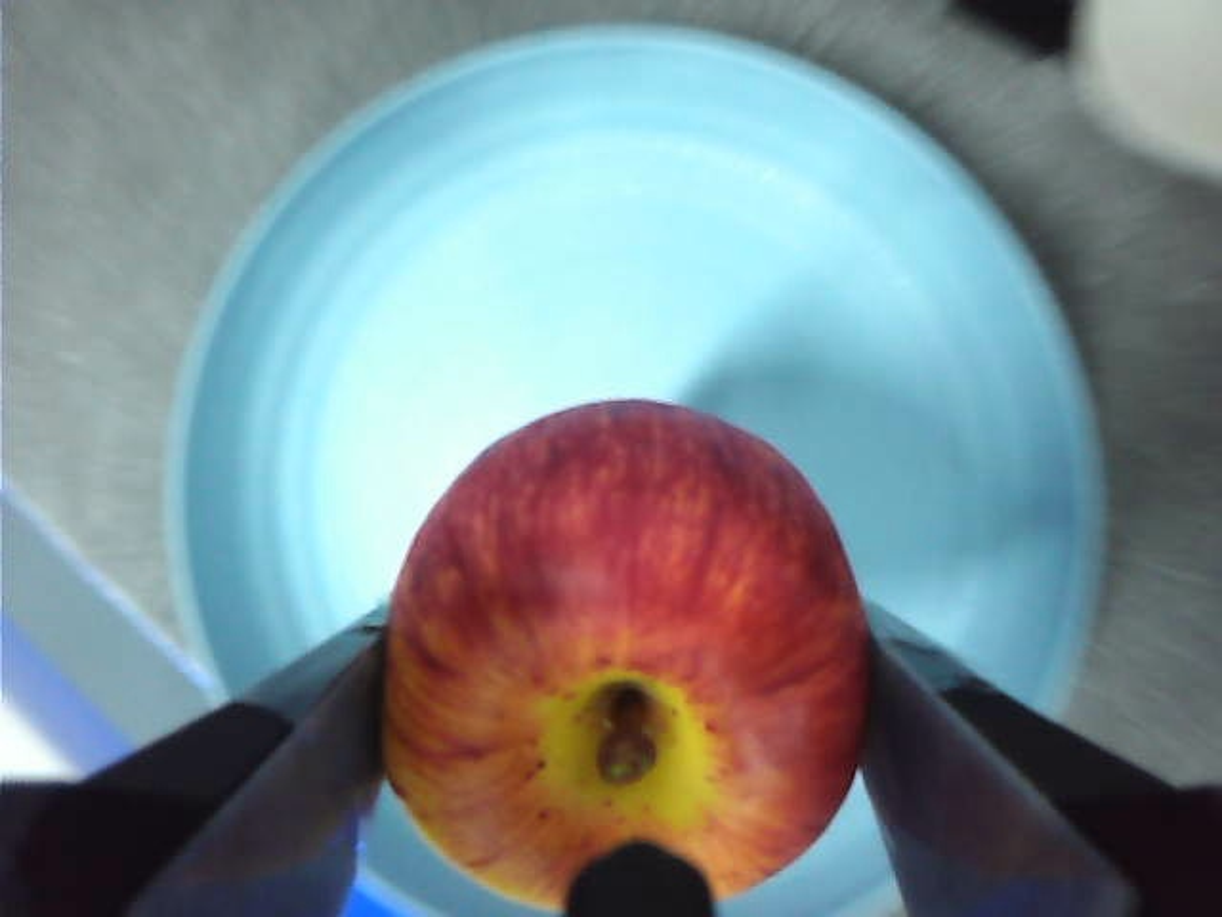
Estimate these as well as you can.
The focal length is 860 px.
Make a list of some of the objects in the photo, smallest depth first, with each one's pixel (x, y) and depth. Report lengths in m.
- white cup: [1150, 71]; 0.184 m
- light blue plate: [520, 232]; 0.212 m

